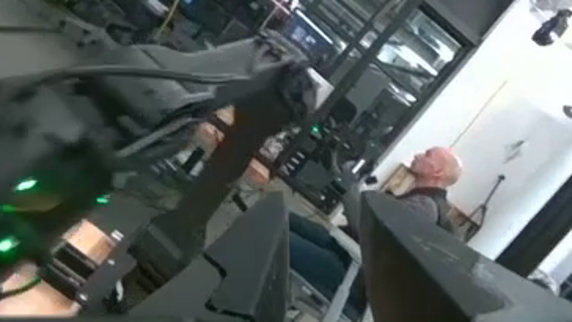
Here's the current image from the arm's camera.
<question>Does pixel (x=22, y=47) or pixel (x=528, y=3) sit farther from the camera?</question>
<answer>pixel (x=528, y=3)</answer>
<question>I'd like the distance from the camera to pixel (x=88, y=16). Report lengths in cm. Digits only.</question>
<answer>449</answer>
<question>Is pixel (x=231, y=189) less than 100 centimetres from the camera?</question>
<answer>Yep.</answer>
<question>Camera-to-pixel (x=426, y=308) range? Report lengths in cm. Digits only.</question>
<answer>7</answer>
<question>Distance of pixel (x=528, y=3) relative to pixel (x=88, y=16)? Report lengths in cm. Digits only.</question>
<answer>396</answer>
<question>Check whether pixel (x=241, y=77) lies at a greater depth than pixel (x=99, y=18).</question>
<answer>Nope.</answer>
